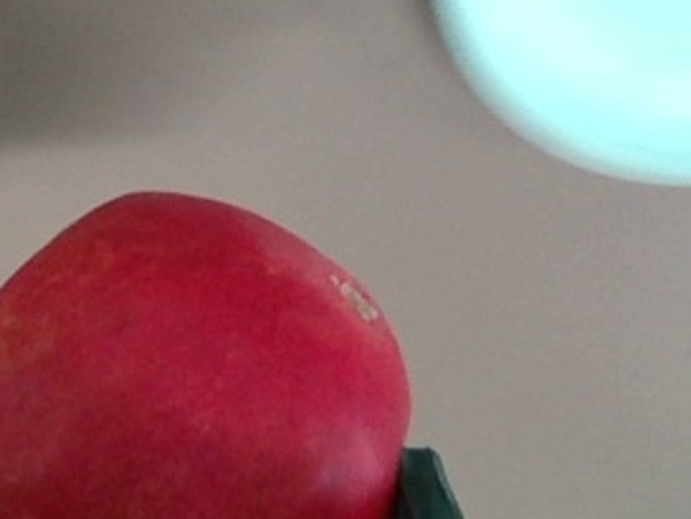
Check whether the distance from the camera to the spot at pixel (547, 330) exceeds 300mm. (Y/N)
Y
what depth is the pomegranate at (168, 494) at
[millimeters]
It's about 129mm away.
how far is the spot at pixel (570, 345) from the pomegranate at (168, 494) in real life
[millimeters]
~331mm
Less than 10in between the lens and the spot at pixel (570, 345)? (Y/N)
N
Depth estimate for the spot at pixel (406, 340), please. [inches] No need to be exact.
It's 17in away.
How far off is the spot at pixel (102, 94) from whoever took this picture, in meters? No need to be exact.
I'd say 0.31m.
